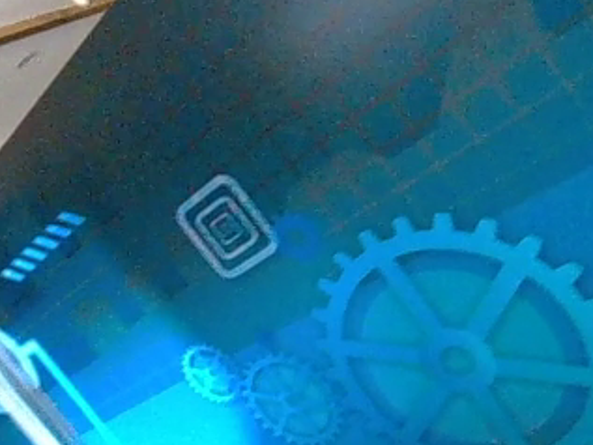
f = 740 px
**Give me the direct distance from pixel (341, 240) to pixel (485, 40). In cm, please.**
It's about 21.4 cm.

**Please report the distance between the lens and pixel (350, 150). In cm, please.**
It's 61.9 cm away.

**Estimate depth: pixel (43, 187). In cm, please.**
It's roughly 81.5 cm from the lens.

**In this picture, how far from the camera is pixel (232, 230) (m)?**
Looks like 0.717 m.

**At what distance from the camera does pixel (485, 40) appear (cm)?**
Roughly 53.3 cm from the viewpoint.

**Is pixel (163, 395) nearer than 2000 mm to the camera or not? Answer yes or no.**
yes

